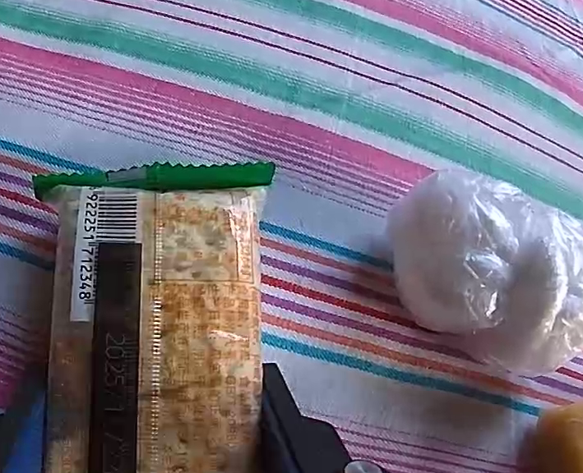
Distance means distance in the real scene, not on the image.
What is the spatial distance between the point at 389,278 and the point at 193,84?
8.5cm

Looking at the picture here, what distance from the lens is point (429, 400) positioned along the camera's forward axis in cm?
13.5

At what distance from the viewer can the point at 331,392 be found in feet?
0.421

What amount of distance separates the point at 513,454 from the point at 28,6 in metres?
0.225

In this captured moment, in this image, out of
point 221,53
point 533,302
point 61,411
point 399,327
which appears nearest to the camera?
point 61,411

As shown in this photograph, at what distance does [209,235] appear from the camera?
0.376 feet

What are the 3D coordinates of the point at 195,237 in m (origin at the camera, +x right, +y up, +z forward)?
(-0.022, 0.000, 0.113)

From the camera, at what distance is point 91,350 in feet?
0.319

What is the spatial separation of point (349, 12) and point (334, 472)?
6.58 inches

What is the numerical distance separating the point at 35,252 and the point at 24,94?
56 millimetres

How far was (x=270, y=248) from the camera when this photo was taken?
0.457ft

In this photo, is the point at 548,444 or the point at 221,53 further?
the point at 221,53

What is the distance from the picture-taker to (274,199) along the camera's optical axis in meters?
0.146

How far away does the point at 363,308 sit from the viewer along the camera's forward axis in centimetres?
14.0

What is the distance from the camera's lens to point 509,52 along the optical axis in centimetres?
20.6

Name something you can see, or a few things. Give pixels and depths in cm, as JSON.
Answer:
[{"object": "barcode", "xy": [117, 218], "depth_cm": 11.0}]

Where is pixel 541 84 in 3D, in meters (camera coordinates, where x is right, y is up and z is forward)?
(0.117, 0.066, 0.202)

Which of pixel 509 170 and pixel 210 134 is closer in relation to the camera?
pixel 210 134
